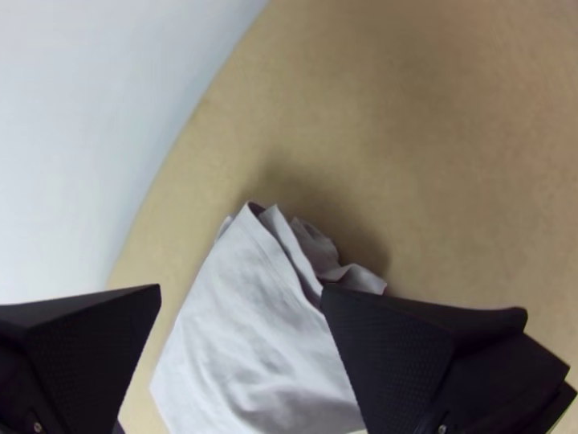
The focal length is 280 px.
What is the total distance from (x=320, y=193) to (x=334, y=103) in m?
0.08

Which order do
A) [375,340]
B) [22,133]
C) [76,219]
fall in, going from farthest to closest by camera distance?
1. [76,219]
2. [22,133]
3. [375,340]

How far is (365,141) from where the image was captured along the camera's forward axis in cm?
21.7

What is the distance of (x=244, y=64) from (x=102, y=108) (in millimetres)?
177

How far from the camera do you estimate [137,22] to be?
0.708 ft

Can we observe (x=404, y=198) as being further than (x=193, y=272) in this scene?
No

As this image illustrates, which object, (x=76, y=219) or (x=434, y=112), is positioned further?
(x=76, y=219)

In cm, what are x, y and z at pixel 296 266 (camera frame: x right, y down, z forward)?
(0.6, 3.3, 18.6)

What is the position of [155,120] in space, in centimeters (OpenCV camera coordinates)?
(-17.0, -12.9, 31.8)

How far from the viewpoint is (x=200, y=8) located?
0.833ft

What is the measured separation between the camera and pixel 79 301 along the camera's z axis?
0.05 metres

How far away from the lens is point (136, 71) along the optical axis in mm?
255

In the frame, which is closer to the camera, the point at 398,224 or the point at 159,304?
the point at 159,304

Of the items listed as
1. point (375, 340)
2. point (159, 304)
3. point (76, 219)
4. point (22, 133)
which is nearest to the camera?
point (375, 340)

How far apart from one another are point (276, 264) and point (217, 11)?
31.3cm

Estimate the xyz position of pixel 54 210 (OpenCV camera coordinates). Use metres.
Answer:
(-0.308, -0.009, 0.273)

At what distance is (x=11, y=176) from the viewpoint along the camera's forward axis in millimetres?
199

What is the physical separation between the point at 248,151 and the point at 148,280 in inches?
9.03

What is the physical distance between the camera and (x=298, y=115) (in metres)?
0.25

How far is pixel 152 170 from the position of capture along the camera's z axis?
0.37 meters

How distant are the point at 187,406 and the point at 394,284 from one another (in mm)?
242

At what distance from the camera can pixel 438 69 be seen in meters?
0.19

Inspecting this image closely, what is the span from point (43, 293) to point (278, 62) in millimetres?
504
